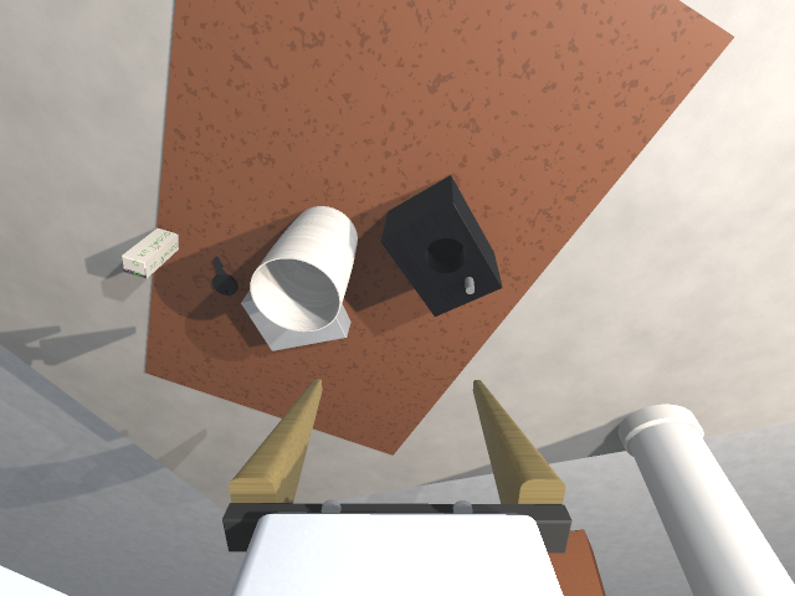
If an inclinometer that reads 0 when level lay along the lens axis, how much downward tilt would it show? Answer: approx. 54°
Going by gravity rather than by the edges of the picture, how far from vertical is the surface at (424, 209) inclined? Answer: approx. 0°
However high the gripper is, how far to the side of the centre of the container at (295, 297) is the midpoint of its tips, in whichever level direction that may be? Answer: approx. 0.099 metres
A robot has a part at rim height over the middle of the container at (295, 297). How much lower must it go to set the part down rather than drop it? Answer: approx. 0.095 metres
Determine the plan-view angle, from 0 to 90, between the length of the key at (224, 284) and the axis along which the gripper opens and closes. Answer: approx. 89°
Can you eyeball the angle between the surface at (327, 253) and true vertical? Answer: approx. 1°
